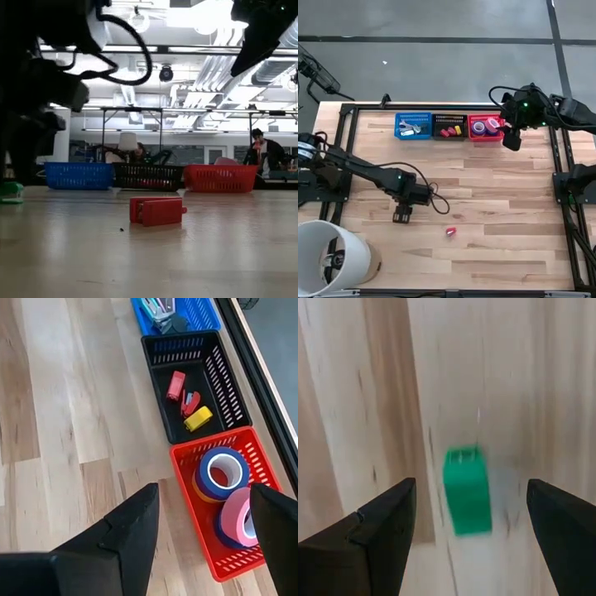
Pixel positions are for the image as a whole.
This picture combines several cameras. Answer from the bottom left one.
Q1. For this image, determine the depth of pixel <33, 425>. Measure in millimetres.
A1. Measured from the camera, pixel <33, 425> is 370 mm away.

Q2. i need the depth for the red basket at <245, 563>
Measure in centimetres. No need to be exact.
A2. The red basket at <245, 563> sits 28 cm from the camera.

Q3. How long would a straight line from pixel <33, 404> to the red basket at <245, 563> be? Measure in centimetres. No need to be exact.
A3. The vector from pixel <33, 404> to the red basket at <245, 563> has a length of 33 cm.

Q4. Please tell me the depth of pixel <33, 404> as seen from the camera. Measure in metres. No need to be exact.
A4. The range from the camera to pixel <33, 404> is 0.38 m.

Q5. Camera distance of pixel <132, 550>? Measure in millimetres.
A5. In this image, the depth of pixel <132, 550> is roughly 68 mm.

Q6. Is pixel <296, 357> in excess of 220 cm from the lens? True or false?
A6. False.

